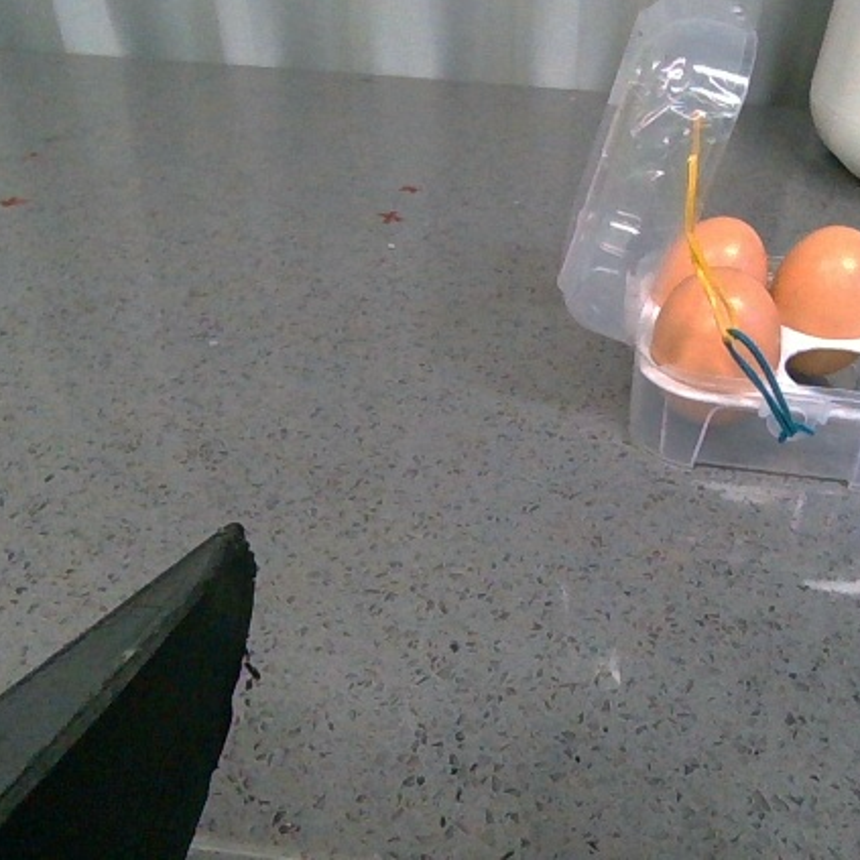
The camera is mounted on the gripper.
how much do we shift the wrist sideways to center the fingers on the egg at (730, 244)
I'd say 7.1 cm right.
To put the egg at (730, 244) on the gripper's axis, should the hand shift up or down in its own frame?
You'd move down.
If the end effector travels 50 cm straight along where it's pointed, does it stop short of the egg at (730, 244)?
no
